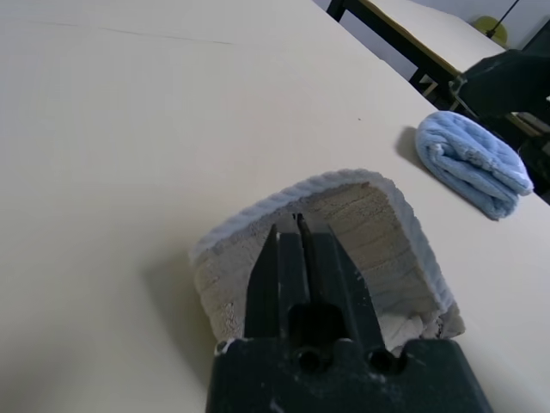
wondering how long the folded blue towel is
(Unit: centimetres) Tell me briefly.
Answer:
Roughly 15.4 cm at its longest.
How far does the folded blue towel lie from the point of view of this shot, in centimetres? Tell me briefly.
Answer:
Somewhere near 43.2 cm.
